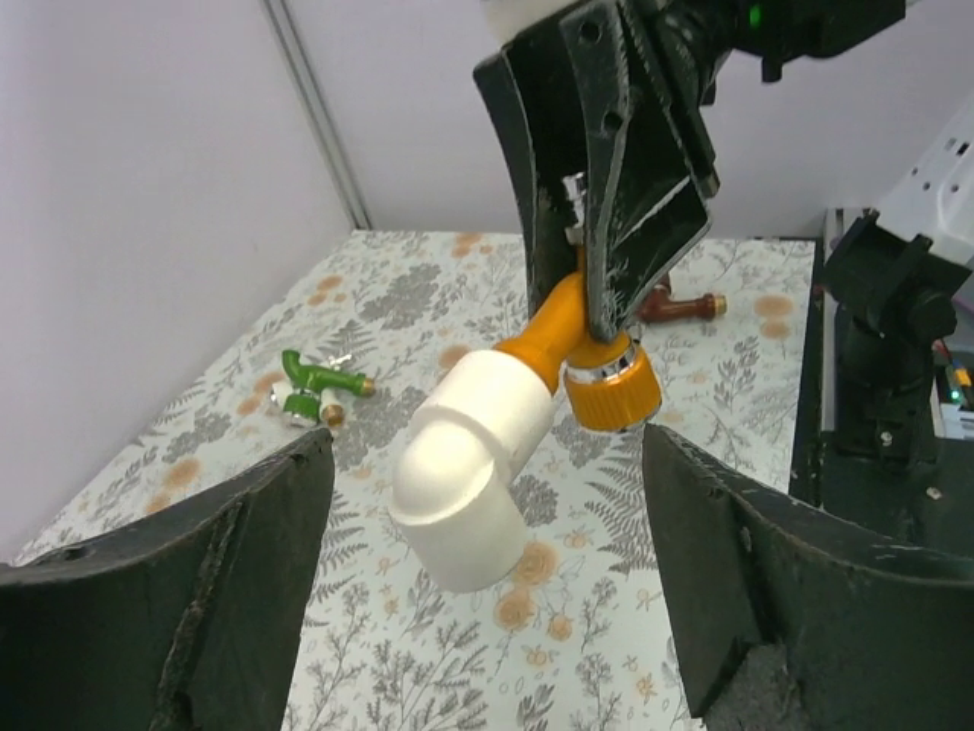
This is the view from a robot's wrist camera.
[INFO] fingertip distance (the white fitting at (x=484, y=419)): 2 centimeters.
